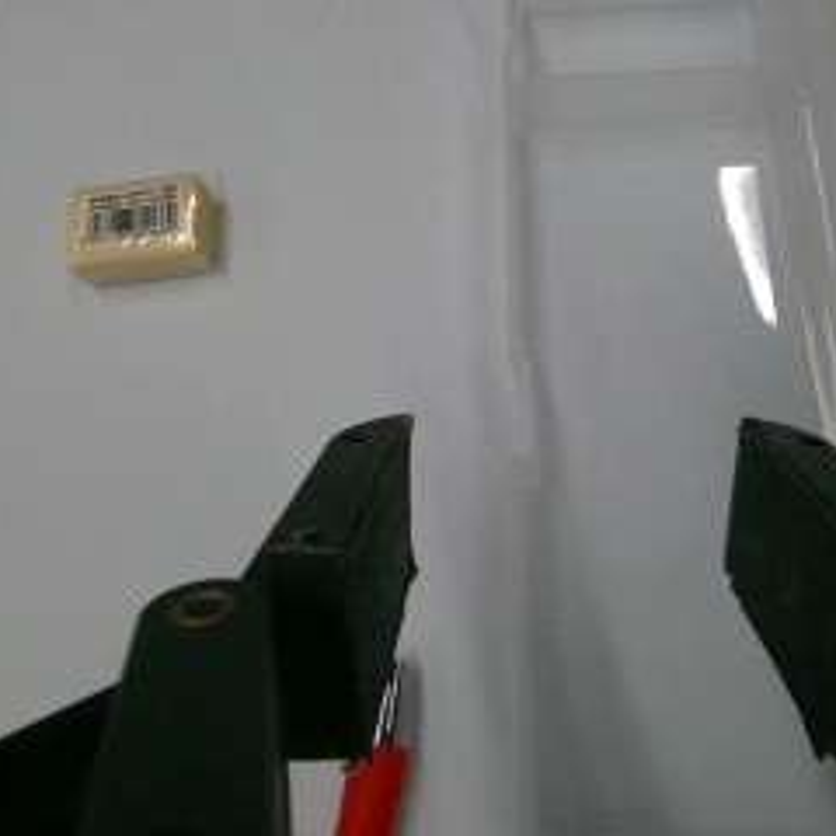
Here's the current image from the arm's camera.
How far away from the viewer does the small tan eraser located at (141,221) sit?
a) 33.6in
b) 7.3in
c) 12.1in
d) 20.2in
b) 7.3in
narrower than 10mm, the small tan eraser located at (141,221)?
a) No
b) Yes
a) No
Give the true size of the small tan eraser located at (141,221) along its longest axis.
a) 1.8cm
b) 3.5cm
b) 3.5cm
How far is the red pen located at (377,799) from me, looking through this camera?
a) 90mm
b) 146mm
b) 146mm
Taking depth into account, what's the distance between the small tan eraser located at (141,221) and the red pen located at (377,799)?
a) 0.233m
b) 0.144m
b) 0.144m
